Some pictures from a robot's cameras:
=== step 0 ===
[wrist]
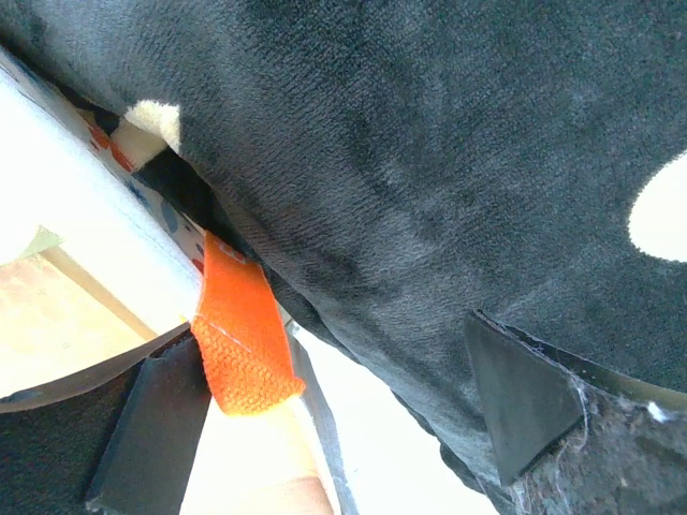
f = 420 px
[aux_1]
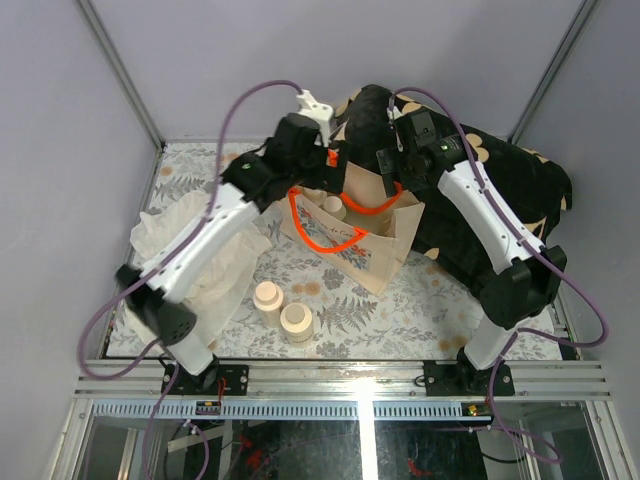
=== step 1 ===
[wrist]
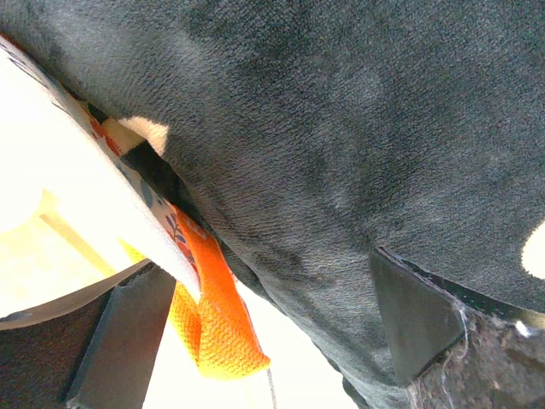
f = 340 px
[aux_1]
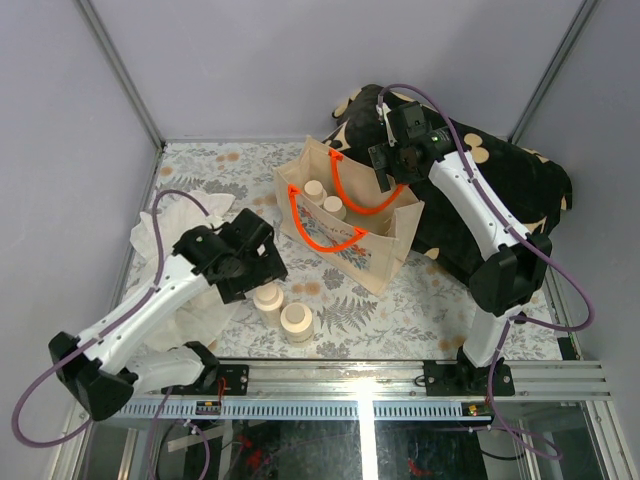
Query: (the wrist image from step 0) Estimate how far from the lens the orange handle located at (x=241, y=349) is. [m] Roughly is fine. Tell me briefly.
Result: Roughly 0.13 m.
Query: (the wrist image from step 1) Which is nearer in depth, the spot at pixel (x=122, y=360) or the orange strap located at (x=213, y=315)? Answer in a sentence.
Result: That's the spot at pixel (x=122, y=360).
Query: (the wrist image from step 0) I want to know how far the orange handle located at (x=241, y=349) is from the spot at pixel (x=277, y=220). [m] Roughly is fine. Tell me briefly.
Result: Roughly 0.07 m.
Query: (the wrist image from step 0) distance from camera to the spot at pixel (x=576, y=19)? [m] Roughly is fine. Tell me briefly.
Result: 0.12 m from the camera.
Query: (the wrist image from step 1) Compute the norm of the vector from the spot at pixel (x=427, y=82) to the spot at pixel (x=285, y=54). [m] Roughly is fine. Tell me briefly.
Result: About 0.05 m.
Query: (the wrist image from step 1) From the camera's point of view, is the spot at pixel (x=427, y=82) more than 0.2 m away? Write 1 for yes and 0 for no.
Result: 0
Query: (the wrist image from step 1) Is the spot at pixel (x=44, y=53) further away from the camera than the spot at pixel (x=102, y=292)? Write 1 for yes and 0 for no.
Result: 1
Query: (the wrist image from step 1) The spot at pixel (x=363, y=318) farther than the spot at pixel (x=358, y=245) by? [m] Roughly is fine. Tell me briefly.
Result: Around 0.03 m, I think.
